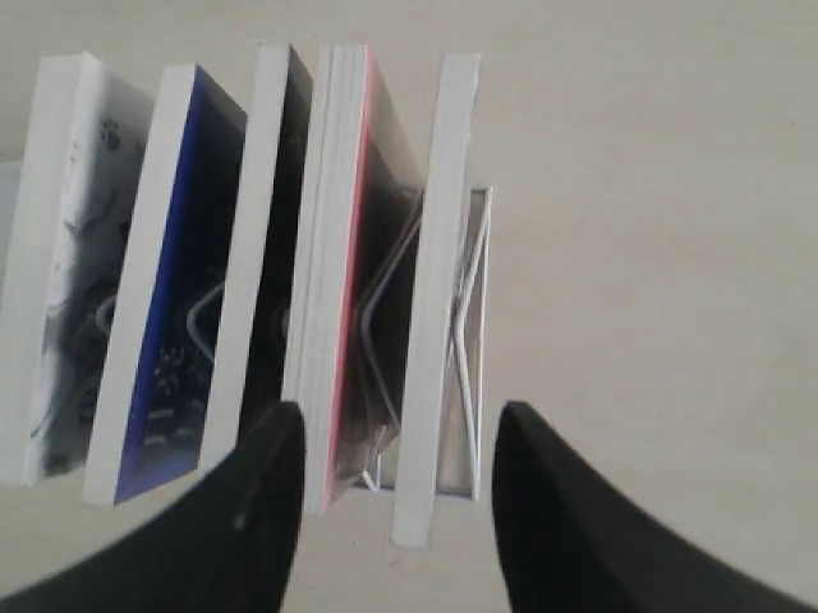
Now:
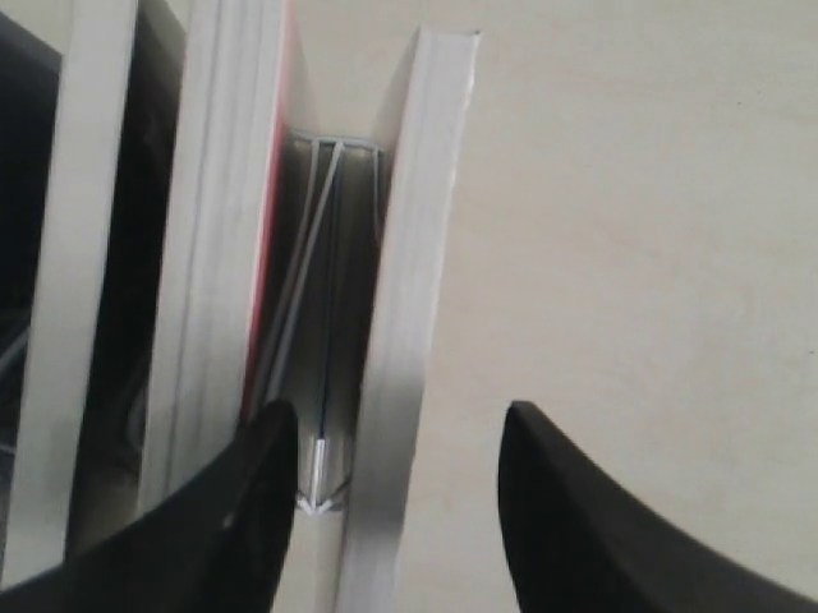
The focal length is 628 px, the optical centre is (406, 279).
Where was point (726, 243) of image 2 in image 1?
[800, 246]
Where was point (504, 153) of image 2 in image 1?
[580, 186]
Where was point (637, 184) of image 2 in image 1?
[704, 201]
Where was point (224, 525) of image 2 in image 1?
on the gripper
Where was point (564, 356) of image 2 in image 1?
[650, 357]
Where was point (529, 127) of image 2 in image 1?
[600, 162]
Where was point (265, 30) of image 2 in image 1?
[356, 69]
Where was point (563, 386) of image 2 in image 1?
[652, 384]
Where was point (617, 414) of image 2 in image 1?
[709, 410]
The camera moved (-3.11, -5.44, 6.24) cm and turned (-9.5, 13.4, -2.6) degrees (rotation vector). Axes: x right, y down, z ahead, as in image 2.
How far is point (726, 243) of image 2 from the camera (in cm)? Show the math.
In image 1: (800, 246)
Lens distortion: small
Without the rotation = (800, 246) rotated by (9.5, -13.4, 2.6) degrees = (627, 162)
Shift in x = 627 − 726 = -99 px
Pixels from centre = 627 − 406 = 221 px
Depth = (focal length × move right − pixels from centre × move ahead) / shift = (628 × (-3.11) − 221 × 6.24) / (-99) = (-1953.08 − 1379.04) / (-99) = -3332.12 / (-99) = 33.7 cm
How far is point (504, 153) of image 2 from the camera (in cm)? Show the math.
In image 1: (580, 186)
Lens distortion: small
Without the rotation = (580, 186) rotated by (9.5, -13.4, 2.6) degrees = (439, 86)
Shift in y = 86 − 153 = -67 px
Pixels from centre = 86 − 279 = -193 px
Depth = (focal length × move down − pixels from centre × move ahead) / shift = (628 × (-5.44) − (-193) × 6.24) / (-67) = (-3416.32 − (-1204.32)) / (-67) = -2212 / (-67) = 33.0 cm
